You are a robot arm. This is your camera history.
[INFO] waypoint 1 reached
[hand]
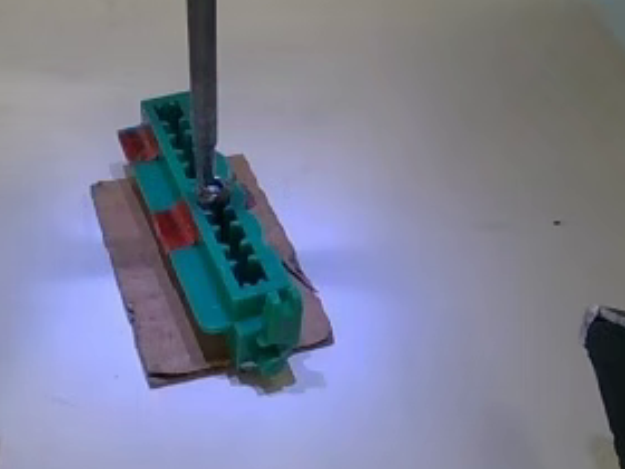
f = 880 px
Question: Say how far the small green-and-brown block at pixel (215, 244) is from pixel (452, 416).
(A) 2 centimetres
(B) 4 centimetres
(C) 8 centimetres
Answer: B

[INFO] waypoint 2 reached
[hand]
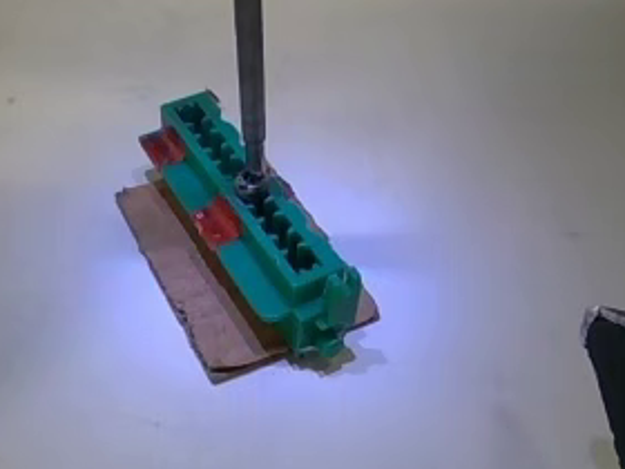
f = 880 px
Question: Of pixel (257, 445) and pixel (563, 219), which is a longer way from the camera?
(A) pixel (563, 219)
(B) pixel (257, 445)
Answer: A

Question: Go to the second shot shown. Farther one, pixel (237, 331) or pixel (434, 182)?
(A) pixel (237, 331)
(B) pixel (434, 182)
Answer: B

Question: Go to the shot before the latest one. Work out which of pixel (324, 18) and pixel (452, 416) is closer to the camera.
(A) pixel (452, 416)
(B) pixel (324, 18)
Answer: A

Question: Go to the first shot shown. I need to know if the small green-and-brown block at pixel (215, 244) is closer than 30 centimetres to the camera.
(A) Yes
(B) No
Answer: A

